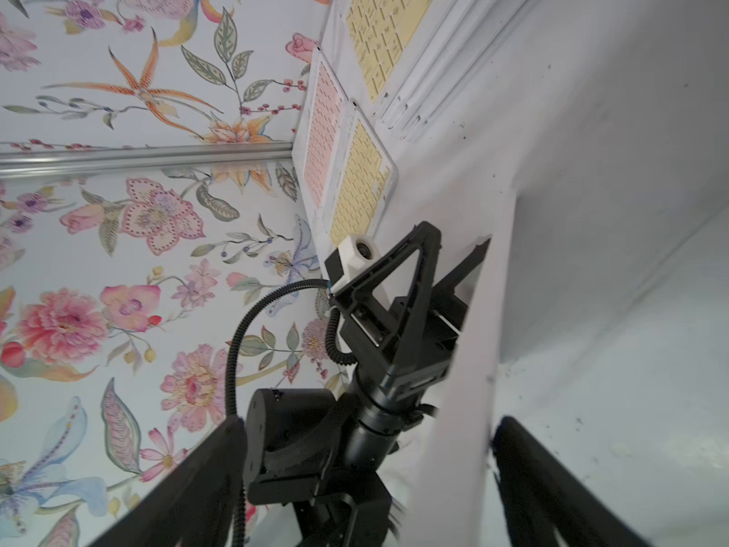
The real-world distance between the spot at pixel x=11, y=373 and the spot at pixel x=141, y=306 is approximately 20.0 cm.
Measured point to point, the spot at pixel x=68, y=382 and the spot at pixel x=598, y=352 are 77.2 cm apart.
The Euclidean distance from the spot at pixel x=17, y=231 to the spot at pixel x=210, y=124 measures 38.8 cm.
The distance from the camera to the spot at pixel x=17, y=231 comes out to 56.1 cm.
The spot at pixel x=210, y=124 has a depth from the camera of 63.6 cm.
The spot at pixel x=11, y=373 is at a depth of 52.6 cm.
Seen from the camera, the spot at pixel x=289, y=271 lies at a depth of 73.7 cm.
